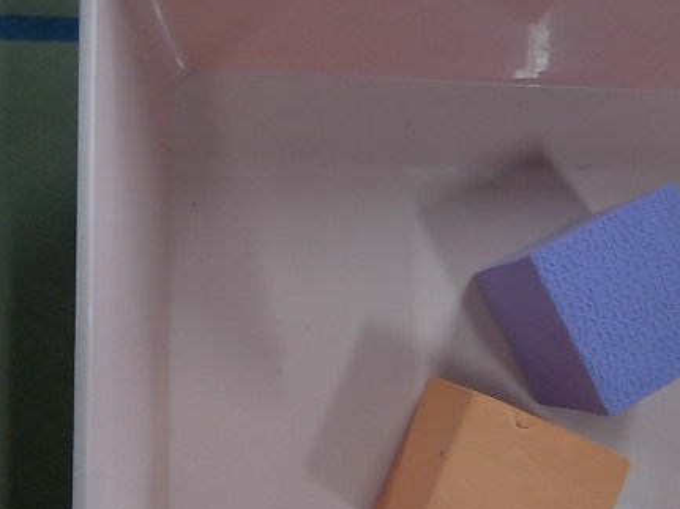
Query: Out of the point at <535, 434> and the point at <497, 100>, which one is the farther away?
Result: That would be the point at <497, 100>.
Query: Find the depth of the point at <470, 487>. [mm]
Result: About 235 millimeters from the camera.
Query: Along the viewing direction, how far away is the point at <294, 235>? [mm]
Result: 298 millimeters.
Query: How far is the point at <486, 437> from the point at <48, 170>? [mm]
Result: That's roughly 194 millimeters.
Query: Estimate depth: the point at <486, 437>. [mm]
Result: About 238 millimeters from the camera.
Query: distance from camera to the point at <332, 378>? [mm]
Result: About 293 millimeters.
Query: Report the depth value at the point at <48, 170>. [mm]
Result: The point at <48, 170> sits about 292 millimeters away.
